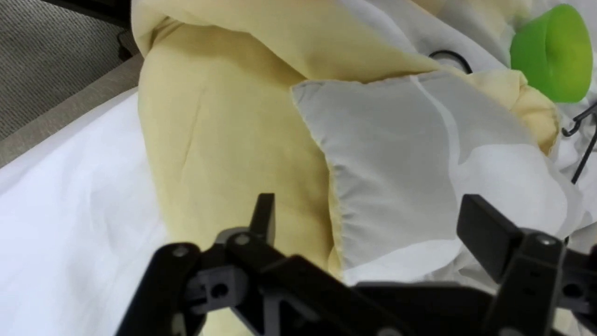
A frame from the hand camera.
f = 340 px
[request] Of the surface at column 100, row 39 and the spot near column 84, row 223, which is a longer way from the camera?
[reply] surface at column 100, row 39
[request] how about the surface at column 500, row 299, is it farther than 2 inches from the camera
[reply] yes
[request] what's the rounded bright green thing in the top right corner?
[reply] looks like a green plastic cup
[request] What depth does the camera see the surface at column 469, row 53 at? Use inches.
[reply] 14.0
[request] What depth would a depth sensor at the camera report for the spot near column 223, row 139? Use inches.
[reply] 8.6
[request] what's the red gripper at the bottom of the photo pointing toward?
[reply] the gripper is actually black, and it's pointing toward the fabric.
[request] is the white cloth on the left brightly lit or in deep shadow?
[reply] brightly lit
